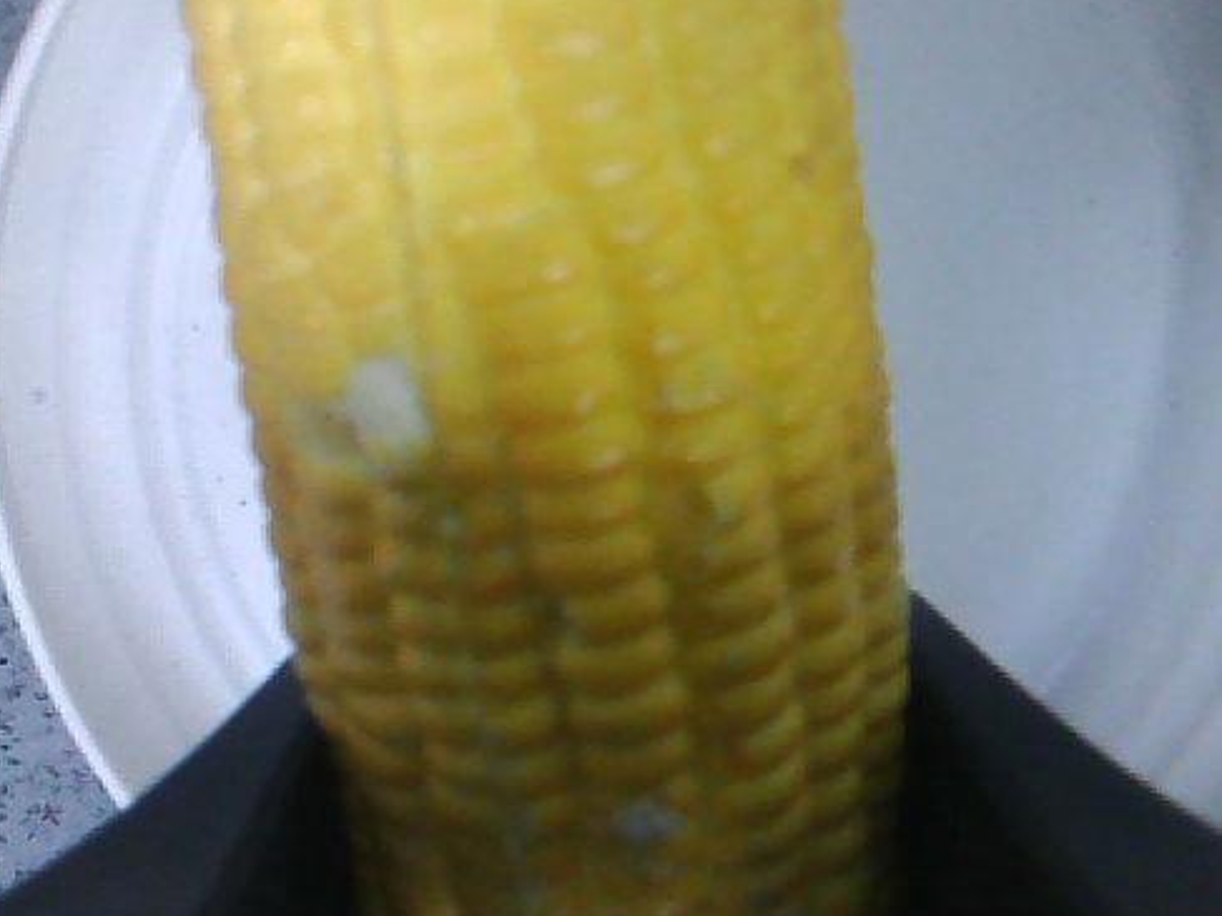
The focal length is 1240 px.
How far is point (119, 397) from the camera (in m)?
0.194
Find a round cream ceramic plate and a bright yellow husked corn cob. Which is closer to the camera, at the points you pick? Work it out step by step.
Round cream ceramic plate: pixel (1158, 161), depth ≈ 14.9 cm
Bright yellow husked corn cob: pixel (523, 66), depth ≈ 7.5 cm
Depths: 7.5 < 14.9
Answer: bright yellow husked corn cob
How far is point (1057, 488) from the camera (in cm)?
16.4
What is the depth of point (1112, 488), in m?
0.161
